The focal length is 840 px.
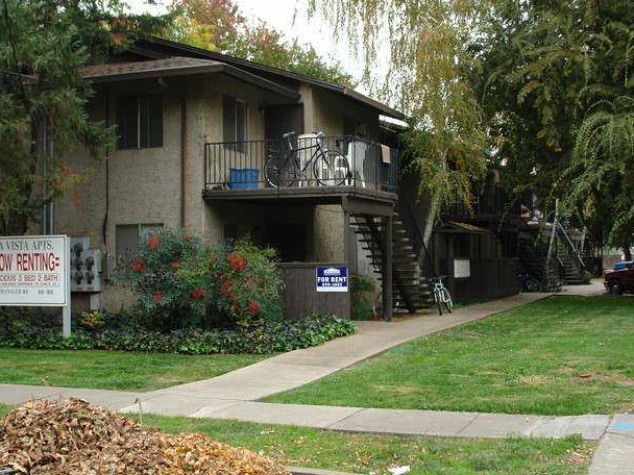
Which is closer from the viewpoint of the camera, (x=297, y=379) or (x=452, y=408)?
(x=452, y=408)

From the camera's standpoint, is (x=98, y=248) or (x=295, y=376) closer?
(x=295, y=376)

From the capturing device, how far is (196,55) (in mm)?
21040

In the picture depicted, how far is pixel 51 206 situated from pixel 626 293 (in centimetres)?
2216

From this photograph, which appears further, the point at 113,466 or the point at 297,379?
the point at 297,379

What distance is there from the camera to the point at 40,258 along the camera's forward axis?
17.2 m

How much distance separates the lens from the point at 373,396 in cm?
1056

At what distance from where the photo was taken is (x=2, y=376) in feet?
41.9

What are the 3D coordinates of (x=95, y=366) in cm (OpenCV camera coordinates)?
(-368, 214, 1386)

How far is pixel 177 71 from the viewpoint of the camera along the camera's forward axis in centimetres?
1824

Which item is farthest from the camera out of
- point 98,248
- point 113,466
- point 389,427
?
point 98,248

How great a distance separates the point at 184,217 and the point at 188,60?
3.53 meters

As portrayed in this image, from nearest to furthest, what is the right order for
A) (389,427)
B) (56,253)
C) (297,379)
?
(389,427) < (297,379) < (56,253)

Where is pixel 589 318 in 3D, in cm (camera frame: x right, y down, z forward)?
(662, 197, 2069)

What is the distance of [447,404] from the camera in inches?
387

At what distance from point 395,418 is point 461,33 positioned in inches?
706

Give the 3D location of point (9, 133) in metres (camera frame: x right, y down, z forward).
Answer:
(-6.16, -2.08, 16.76)

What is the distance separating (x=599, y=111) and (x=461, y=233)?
34.8 ft

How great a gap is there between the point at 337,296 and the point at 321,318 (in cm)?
87

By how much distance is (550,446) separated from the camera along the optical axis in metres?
7.90

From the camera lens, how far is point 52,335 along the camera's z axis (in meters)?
17.0

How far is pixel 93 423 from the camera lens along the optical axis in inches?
242

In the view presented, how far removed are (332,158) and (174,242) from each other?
4400 millimetres
